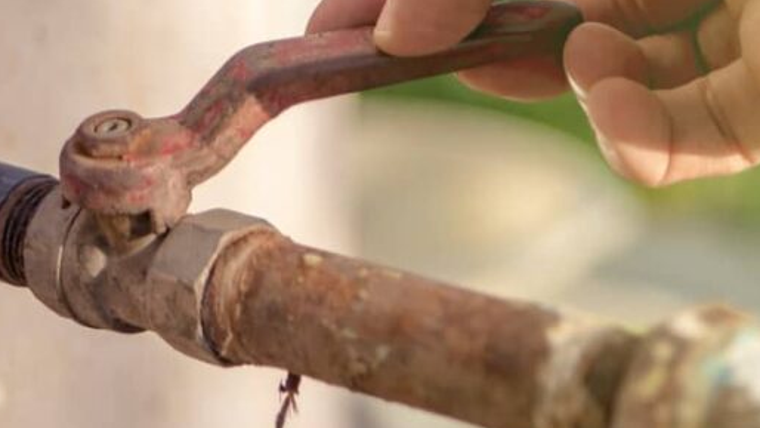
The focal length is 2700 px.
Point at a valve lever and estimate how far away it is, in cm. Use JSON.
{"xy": [255, 95], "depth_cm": 50.0}
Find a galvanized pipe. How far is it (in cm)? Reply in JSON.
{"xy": [419, 342], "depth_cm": 47.0}
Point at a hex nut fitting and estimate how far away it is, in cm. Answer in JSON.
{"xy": [670, 410], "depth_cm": 45.8}
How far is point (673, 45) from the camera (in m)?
0.501
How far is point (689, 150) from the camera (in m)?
0.506
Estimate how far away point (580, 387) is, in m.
0.461
